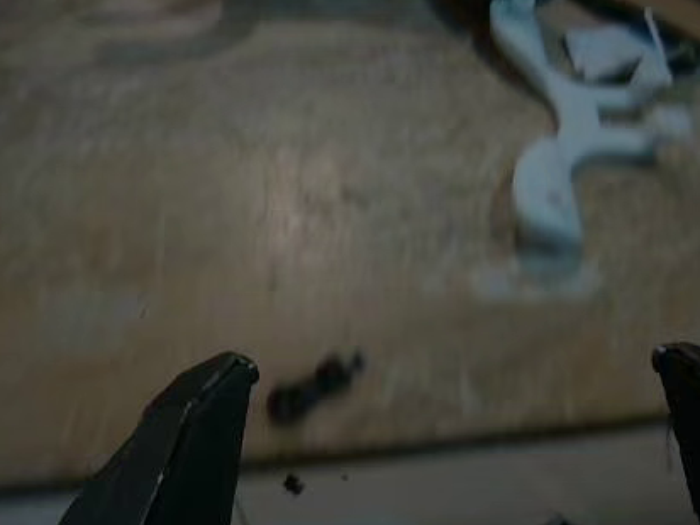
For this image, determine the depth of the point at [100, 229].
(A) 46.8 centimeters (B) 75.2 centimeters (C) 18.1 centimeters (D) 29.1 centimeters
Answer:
(C)
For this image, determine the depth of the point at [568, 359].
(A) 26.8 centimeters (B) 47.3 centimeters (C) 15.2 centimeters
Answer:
(C)
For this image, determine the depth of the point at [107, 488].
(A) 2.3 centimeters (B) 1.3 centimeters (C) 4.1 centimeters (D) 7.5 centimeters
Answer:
(D)
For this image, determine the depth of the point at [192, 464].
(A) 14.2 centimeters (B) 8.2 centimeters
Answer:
(B)
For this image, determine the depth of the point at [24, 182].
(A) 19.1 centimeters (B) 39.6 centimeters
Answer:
(A)
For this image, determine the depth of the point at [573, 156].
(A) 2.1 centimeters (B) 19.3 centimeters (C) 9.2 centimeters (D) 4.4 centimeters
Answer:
(B)
